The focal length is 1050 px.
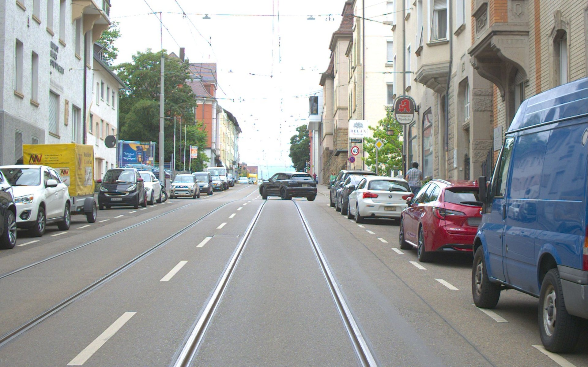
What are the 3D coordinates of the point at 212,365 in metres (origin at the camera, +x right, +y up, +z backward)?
(-0.62, -1.43, -8.16)

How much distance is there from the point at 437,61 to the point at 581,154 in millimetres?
28163

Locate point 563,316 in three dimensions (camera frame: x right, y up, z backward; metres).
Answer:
(2.29, -1.15, -8.86)

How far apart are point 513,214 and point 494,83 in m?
21.5

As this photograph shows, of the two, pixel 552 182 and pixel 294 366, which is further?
pixel 552 182

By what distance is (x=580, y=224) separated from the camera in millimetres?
8384

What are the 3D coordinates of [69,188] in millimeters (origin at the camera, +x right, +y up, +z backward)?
(-5268, -214, -24794)

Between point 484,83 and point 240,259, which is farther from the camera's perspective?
point 484,83

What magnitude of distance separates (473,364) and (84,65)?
132 ft

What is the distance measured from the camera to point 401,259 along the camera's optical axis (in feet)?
60.3

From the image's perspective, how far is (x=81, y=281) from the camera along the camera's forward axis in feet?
46.0

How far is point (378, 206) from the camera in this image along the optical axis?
30.4 m

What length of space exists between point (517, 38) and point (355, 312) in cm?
1486

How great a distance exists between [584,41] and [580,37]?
0.42 ft

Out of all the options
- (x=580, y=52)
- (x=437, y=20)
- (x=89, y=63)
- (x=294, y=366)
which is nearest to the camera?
(x=294, y=366)

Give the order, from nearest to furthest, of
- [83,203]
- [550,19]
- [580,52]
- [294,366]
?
[294,366]
[580,52]
[550,19]
[83,203]

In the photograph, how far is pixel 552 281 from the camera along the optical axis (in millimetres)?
9294

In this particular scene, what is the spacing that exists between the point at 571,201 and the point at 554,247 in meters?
0.53

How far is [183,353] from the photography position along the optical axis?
8687mm

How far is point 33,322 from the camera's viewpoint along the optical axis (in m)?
10.3

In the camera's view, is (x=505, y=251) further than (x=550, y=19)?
No

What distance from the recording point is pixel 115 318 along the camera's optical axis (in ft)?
35.4

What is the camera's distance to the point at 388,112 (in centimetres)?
7902
